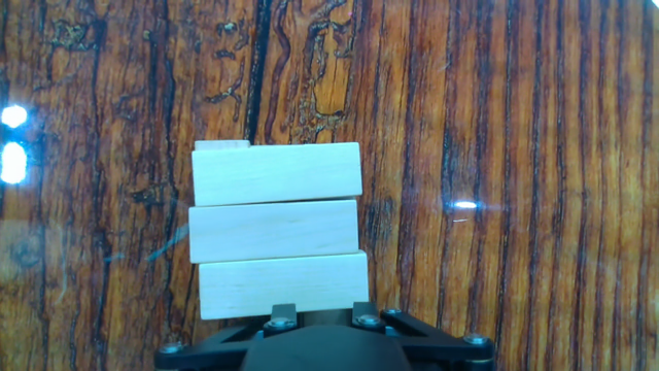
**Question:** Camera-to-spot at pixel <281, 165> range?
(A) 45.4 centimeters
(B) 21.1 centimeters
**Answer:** (B)

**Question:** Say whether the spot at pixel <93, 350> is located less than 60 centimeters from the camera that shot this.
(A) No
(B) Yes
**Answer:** (B)

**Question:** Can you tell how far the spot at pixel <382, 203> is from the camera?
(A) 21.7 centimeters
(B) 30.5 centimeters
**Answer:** (B)

